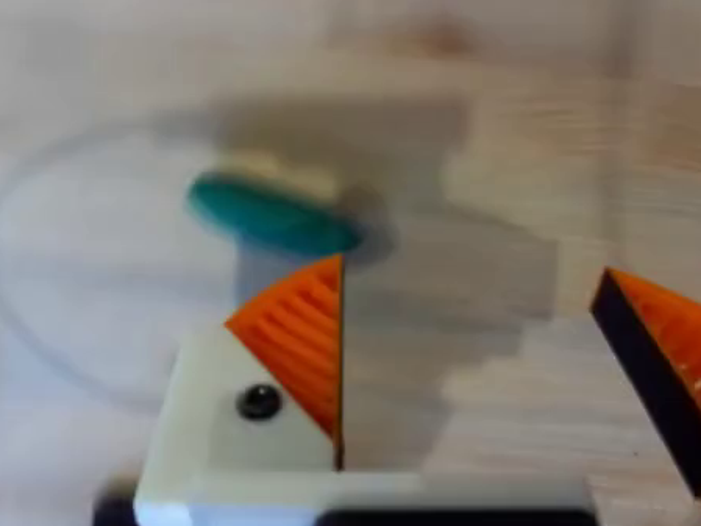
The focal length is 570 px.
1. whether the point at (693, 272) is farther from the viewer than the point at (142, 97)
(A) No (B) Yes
(B)
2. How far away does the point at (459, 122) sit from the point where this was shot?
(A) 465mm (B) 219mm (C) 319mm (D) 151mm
(C)
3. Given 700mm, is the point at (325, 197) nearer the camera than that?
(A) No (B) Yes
(B)
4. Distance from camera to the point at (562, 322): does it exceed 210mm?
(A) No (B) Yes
(B)
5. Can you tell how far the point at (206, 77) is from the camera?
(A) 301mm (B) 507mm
(A)
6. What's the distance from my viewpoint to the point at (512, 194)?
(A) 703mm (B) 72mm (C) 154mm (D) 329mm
(D)
